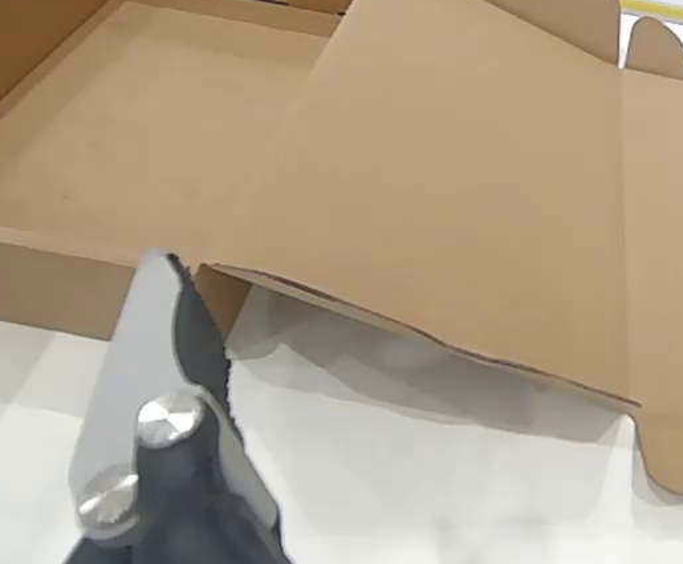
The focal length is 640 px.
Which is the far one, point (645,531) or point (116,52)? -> Point (116,52).
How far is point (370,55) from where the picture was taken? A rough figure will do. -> 38cm.
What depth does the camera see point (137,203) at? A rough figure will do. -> 39cm.
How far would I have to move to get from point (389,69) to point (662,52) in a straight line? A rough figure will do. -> 25cm.
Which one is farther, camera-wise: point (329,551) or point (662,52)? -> Point (662,52).
